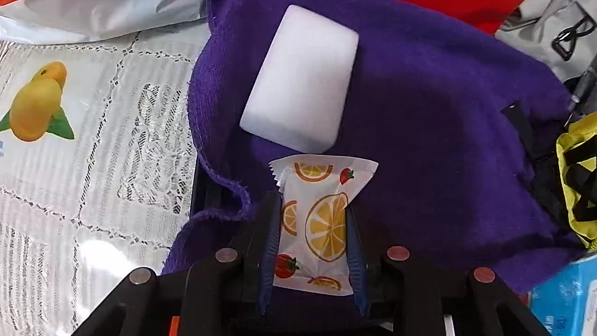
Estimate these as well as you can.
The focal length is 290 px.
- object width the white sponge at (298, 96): 49 mm
